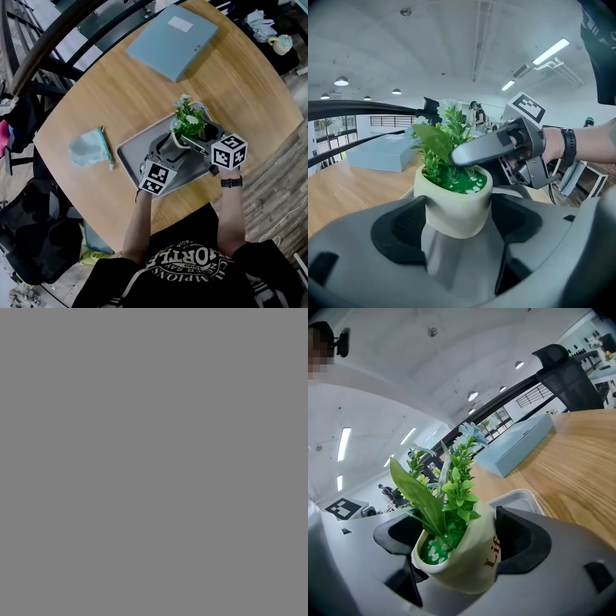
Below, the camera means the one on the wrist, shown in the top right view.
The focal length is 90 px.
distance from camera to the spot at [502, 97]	4.83 metres
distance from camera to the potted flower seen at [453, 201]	0.08 metres
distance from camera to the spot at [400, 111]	0.65 metres
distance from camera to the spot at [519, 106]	0.12 metres
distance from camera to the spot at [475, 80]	4.27 metres
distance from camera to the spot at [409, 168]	0.28 metres
